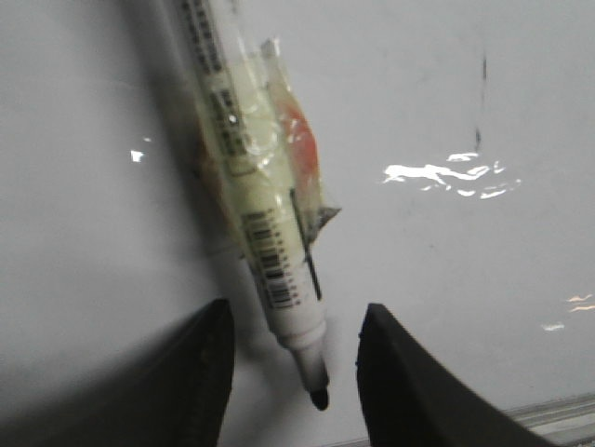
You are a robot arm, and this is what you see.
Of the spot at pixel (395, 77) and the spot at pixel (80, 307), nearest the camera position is the spot at pixel (80, 307).
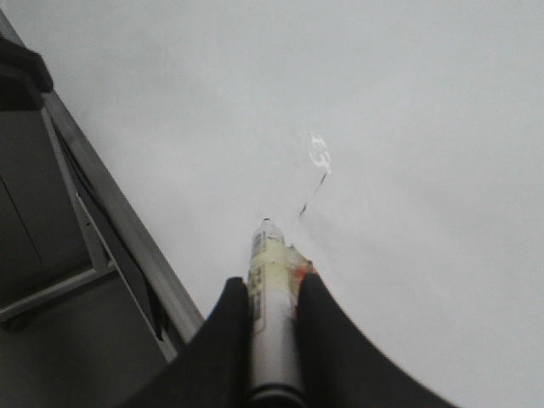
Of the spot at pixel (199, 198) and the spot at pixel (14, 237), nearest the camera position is the spot at pixel (199, 198).
